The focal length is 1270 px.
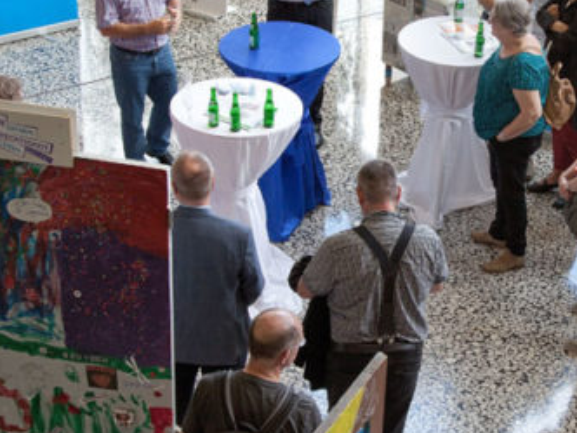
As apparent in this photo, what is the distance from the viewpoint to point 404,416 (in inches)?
198

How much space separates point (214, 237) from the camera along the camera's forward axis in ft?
16.1

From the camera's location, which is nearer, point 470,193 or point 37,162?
point 37,162

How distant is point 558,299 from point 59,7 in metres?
4.90

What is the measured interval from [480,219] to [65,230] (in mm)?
3645

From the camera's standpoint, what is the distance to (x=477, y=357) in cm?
638

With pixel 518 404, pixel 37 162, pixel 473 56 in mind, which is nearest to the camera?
pixel 37 162

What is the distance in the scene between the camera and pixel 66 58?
952 centimetres

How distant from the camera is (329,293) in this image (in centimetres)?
484

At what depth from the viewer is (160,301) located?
179 inches

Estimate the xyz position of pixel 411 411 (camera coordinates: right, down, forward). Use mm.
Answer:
(583, 927, 6041)

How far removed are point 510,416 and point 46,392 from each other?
7.34 ft

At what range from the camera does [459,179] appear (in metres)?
7.63

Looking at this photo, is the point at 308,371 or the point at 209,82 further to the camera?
the point at 209,82

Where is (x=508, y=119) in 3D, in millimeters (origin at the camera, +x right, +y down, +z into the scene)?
(1162, -516, 6645)

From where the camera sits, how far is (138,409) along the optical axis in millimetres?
4790

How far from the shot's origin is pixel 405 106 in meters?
8.86

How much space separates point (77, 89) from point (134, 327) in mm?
4694

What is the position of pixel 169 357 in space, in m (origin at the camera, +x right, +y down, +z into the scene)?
(-0.42, 0.50, 4.65)

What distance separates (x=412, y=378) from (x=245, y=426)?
1.02 meters

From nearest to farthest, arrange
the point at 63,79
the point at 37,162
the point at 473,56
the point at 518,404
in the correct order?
1. the point at 37,162
2. the point at 518,404
3. the point at 473,56
4. the point at 63,79

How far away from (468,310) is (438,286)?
1.86 metres

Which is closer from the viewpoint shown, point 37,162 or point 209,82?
point 37,162
